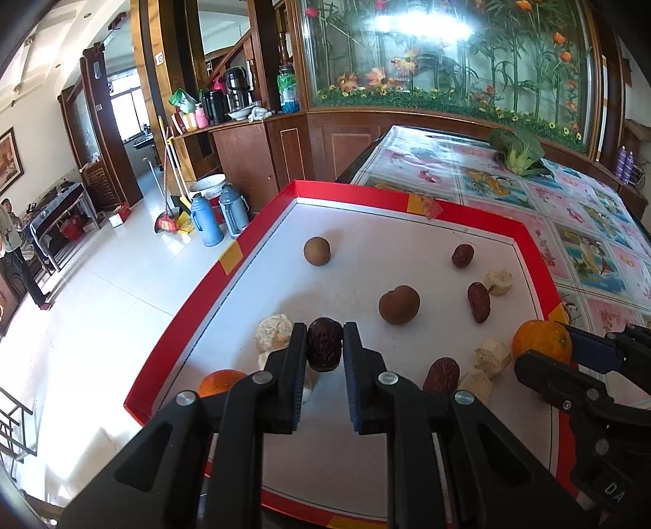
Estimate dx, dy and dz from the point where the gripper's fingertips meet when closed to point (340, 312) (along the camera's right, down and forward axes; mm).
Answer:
(12, -6, 32)

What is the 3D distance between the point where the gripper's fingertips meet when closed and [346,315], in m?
0.04

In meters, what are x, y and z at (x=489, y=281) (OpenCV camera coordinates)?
(0.131, 0.011, 0.165)

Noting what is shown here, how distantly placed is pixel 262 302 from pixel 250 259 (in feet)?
0.15

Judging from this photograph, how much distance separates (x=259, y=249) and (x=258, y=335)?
0.309 ft

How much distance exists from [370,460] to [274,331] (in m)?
0.09

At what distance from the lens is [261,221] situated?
21.4 cm

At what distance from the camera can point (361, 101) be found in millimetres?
1106

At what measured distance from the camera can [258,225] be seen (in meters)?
0.21

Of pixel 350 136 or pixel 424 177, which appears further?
pixel 350 136

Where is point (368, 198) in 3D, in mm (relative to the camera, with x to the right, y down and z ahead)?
(46, -71, 246)

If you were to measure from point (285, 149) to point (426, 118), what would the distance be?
0.79 m

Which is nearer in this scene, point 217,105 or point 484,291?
point 484,291

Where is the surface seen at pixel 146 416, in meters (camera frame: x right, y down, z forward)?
(-0.102, 0.086, 0.099)

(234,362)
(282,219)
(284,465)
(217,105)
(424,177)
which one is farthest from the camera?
(217,105)

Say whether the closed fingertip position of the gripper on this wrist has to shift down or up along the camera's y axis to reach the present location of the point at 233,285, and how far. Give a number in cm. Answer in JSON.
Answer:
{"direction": "up", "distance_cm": 2.1}

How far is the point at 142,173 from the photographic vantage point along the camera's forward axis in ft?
9.11

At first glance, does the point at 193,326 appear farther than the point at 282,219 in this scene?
No

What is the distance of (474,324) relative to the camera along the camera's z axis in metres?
0.15

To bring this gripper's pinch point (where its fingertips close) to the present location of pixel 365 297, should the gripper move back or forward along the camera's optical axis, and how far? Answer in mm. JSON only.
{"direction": "forward", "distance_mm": 41}

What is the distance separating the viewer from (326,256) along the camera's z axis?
0.626 feet

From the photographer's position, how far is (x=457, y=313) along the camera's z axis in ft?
0.51

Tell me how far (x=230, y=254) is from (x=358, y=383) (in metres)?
0.14

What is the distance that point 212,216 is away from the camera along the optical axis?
4.780 feet

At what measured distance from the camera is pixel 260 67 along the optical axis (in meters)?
1.06

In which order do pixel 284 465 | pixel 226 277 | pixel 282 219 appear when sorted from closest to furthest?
pixel 284 465
pixel 226 277
pixel 282 219

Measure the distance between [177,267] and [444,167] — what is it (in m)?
1.58
